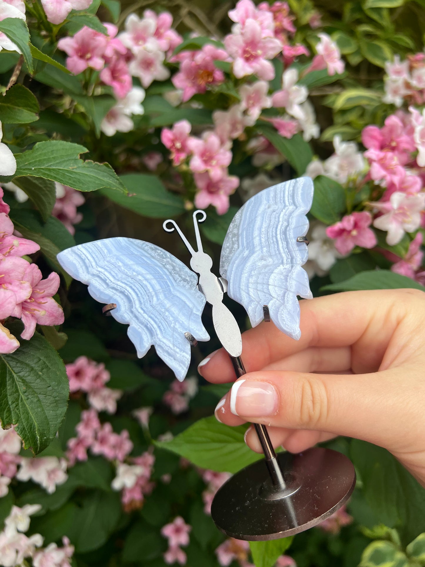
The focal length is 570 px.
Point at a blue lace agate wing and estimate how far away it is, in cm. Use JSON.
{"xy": [270, 254], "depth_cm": 18.3}
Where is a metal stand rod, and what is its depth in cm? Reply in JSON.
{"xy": [263, 436], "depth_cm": 19.6}
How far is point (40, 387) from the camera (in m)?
0.18
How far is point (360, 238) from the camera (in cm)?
26.9
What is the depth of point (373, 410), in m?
0.18
